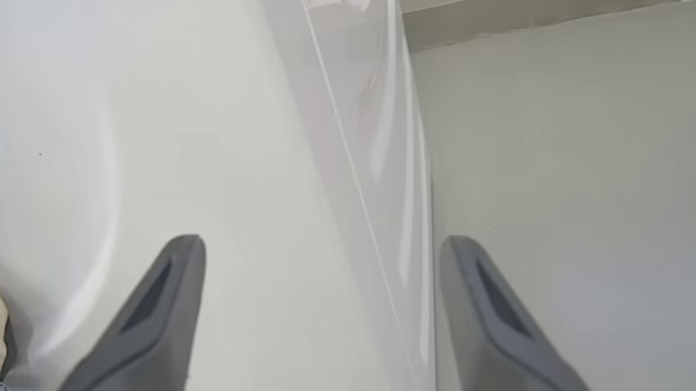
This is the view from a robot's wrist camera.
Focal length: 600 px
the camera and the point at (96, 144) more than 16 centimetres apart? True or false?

True.

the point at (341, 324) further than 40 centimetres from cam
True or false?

False.

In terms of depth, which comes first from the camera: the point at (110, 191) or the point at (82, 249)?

Closer: the point at (110, 191)

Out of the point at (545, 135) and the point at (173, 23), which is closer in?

Looks like the point at (173, 23).

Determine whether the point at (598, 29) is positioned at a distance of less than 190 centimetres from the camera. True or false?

True.

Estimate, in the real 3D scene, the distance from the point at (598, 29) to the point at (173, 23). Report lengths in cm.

About 77.3 centimetres apart.

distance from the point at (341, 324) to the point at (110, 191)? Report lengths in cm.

Approximately 11.6 centimetres.

